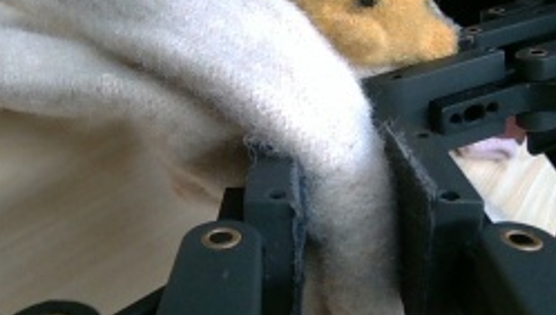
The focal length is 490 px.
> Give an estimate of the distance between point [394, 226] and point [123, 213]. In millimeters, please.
137 mm.
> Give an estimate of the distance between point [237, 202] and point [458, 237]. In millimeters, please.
38 mm.
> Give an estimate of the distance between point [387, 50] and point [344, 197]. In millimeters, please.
34 mm.
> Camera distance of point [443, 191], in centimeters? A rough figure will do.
7 cm.
